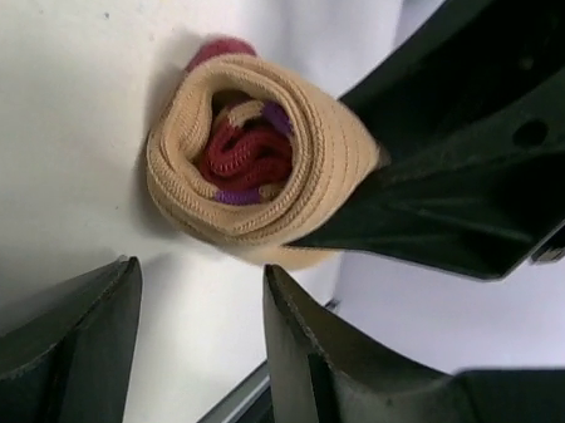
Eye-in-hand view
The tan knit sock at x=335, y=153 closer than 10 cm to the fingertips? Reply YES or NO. YES
